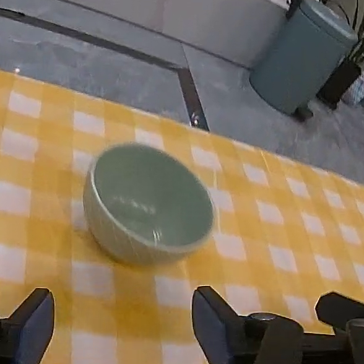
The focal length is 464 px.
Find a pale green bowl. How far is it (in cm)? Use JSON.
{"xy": [149, 205], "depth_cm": 34.8}
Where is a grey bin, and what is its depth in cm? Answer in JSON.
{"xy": [303, 60], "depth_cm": 142.6}
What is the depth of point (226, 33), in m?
1.57
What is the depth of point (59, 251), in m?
0.30
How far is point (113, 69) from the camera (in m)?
1.29
